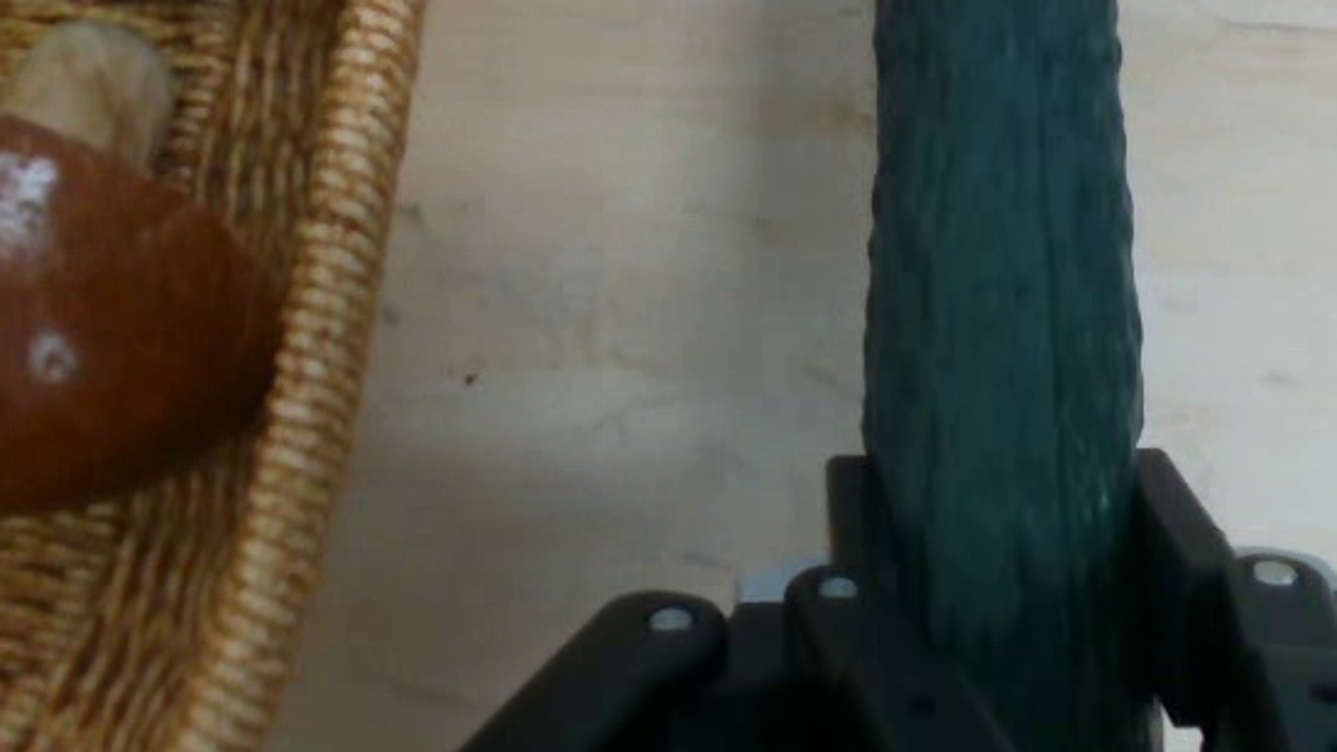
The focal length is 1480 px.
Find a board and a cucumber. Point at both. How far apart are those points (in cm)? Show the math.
Board: at (637, 322), depth ≈ 26.0 cm
Cucumber: at (1000, 273), depth ≈ 17.8 cm
Difference in the image plane ≈ 5.1 cm
Depth difference = 26.0 − 17.8 = 8.2 cm
Total distance = √(difference in the image plane² + depth difference²) = √(5.1² + 8.2²) = 9.7 cm
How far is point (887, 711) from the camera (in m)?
0.119
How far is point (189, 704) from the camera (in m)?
0.169
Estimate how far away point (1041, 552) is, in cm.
17.1
